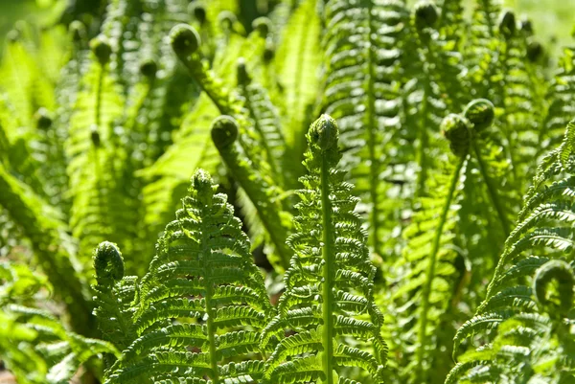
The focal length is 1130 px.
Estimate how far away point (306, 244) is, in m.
0.88
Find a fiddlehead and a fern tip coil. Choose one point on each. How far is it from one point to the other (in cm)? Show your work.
Fiddlehead: pixel (254, 187), depth ≈ 110.3 cm
Fern tip coil: pixel (562, 290), depth ≈ 76.6 cm
Offset in the image plane ≈ 22.9 cm
Depth offset = 110.3 − 76.6 = 33.7 cm
Total distance = √(offset in the image plane² + depth offset²) = √(22.9² + 33.7²) = 40.7 cm
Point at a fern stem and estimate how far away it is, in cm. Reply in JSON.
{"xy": [431, 268], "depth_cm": 110.6}
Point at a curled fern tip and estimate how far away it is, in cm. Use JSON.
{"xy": [107, 263], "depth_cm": 85.8}
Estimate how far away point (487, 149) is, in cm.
108.2
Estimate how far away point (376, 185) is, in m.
1.32
